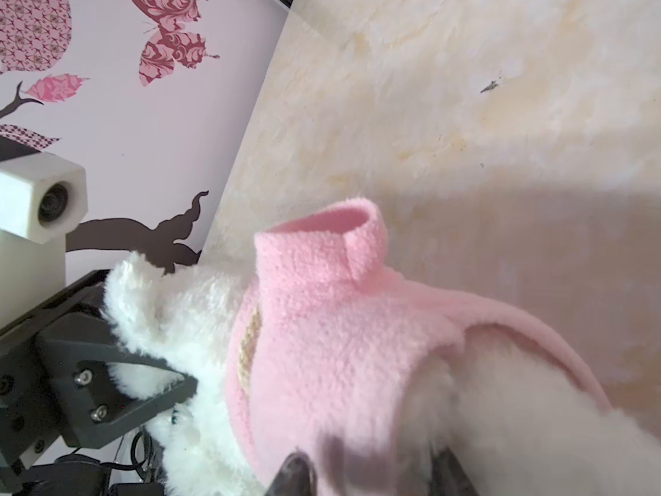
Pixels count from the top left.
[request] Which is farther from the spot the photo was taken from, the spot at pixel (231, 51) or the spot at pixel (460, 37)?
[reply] The spot at pixel (231, 51)
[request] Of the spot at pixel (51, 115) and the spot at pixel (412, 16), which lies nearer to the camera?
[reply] The spot at pixel (412, 16)
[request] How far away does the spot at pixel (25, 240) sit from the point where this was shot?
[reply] 20.1 cm
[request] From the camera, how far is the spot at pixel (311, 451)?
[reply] 9.8 cm
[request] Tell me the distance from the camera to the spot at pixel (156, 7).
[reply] 70.0 cm
